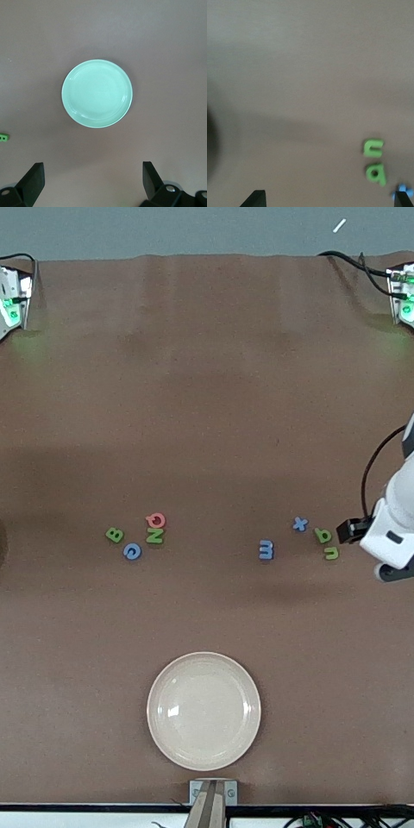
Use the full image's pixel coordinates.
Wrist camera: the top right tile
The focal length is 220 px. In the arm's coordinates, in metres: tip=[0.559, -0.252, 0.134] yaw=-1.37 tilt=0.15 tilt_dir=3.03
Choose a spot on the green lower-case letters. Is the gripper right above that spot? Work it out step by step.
Green lower-case letters: at (381, 170)
Where the gripper would land: (340, 143)
Gap right in the picture: about 0.056 m
Gap up in the picture: about -0.037 m
Picture right, in the arm's axes = (cos(yaw), sin(yaw)) = (cos(-1.37), sin(-1.37)) = (0.199, -0.980)
Picture up, in the arm's axes = (-sin(yaw), cos(yaw)) = (0.980, 0.199)
Move = gap right * picture right + gap up * picture up = 0.056 * (0.199, -0.980) + (-0.037) * (0.980, 0.199) = (-0.025, -0.062) m
New position = tip + move = (0.559, -0.252) + (-0.025, -0.062) = (0.534, -0.314) m
Length of the move = sqrt((-0.025)^2 + (-0.062)^2) = 0.067 m
Lined up (within 0.02 m)? 0.067 >= 0.02, so no
